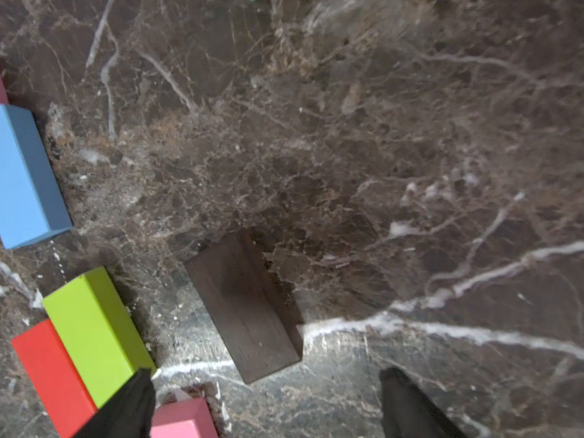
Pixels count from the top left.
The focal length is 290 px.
**Where is the light blue block located at <1, 137> left-right relative to the gripper fingers, and how far? Round it.**
Maybe 13 cm to the left.

**Could you estimate how far the dark brown block located at <241, 296> is from the fingertips of the gripper? Round it.**
4 cm in a straight line.

**Is the light blue block located at <1, 137> still farther away than 10 cm along the line the tool tip is pointing? (yes/no)**
No.

**wrist cam: the light blue block located at <1, 137> above or below the jaws' center line, how far
Round it.**
A correction of 6 cm up.

